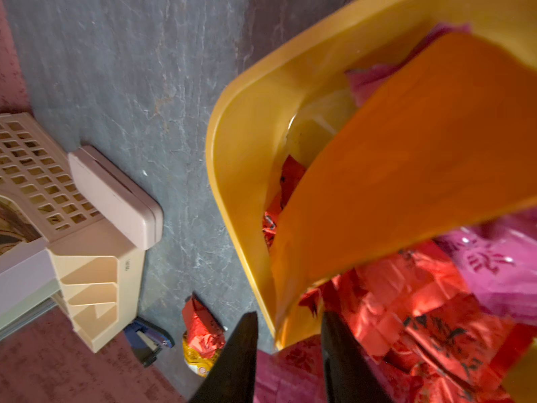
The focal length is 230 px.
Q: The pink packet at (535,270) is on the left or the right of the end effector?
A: Right.
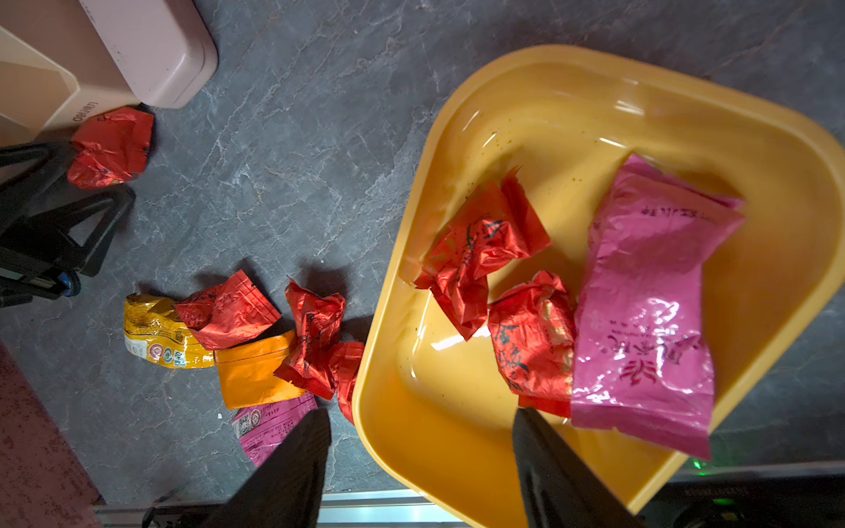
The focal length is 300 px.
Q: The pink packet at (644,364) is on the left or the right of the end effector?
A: Right.
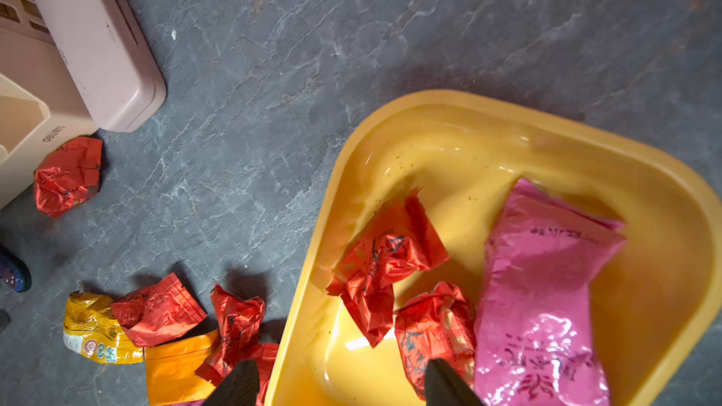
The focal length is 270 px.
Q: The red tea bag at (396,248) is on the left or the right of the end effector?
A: Right.
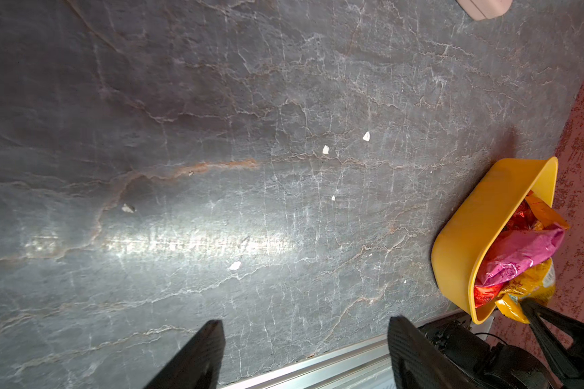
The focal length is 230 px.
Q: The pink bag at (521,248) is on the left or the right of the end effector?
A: Right.
